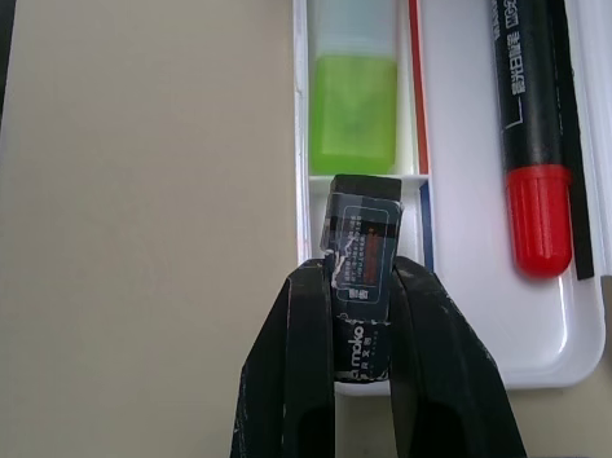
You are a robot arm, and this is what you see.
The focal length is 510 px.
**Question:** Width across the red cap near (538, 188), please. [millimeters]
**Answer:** about 17 mm

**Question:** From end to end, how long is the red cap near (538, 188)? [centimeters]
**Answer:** about 3.3 cm

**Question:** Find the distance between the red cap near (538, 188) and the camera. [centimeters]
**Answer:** about 15.2 cm

